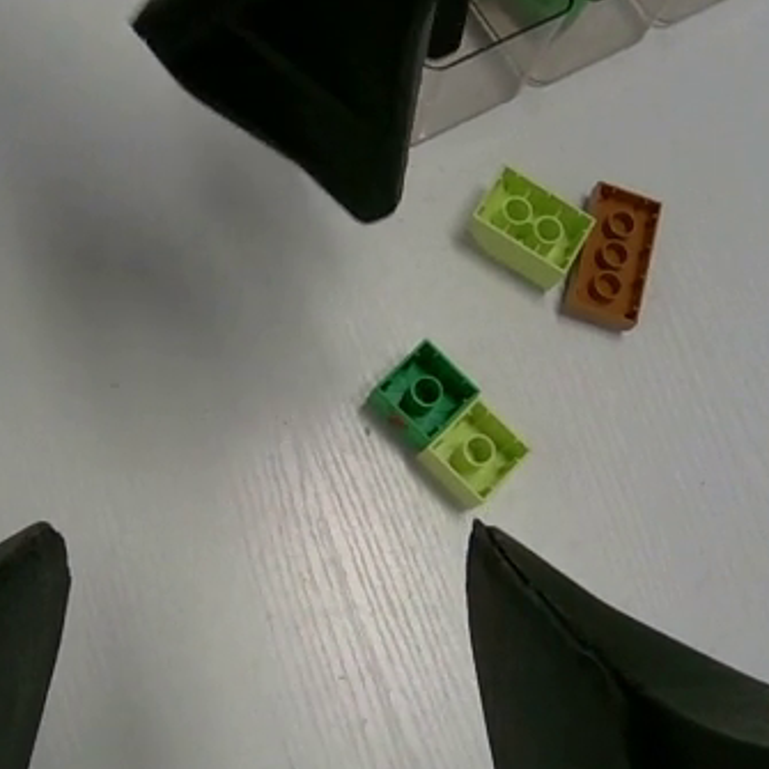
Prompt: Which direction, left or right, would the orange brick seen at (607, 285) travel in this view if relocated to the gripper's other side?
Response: left

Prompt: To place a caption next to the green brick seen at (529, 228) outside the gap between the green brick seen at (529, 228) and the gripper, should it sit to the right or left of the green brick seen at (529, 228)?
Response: right

